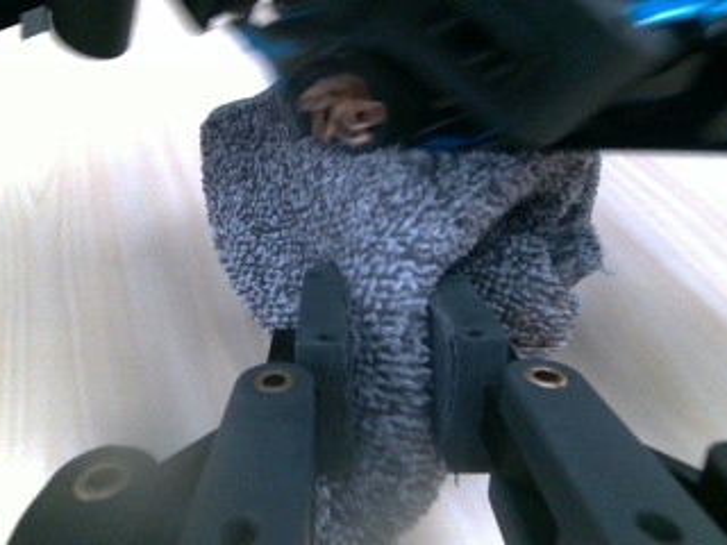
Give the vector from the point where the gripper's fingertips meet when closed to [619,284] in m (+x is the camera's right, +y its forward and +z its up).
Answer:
(0.086, 0.063, 0.002)

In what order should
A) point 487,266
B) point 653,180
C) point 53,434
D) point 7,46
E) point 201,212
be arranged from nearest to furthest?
point 487,266
point 53,434
point 653,180
point 201,212
point 7,46

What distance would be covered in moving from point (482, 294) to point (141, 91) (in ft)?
0.924

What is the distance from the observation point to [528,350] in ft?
0.330

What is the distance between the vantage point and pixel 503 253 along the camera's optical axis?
9.7cm

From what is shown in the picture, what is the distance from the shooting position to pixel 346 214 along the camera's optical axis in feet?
0.309

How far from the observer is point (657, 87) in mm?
78

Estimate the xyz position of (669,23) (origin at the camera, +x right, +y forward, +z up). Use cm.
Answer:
(4.2, 7.0, 3.4)

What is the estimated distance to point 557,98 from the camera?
72mm

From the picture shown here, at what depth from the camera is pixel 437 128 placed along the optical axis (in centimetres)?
9.1

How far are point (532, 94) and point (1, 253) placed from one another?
0.259 metres

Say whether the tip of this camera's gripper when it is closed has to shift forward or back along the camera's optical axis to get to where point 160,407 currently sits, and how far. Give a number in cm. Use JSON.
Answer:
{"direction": "forward", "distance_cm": 6.0}

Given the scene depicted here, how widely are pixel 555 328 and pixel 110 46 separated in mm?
138

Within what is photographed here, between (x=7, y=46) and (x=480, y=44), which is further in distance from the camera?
(x=7, y=46)

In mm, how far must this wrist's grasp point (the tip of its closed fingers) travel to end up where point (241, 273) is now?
32

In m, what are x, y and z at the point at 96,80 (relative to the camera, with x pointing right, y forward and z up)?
(-0.177, 0.316, 0.127)

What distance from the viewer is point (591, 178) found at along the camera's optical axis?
0.316 feet

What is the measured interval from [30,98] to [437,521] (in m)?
0.354

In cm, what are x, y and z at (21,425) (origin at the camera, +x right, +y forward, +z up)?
(-12.8, 17.6, -5.7)

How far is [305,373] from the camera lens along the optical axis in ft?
0.230

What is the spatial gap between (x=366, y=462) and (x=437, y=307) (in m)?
0.029

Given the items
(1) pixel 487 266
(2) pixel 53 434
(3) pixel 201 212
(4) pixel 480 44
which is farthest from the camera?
(3) pixel 201 212

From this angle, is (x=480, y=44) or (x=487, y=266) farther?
(x=487, y=266)

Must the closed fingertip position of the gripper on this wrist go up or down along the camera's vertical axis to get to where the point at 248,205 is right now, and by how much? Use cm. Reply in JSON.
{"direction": "up", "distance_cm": 2.3}

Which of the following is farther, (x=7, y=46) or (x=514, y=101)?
(x=7, y=46)

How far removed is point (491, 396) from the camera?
0.075 meters

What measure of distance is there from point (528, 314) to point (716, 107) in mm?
44
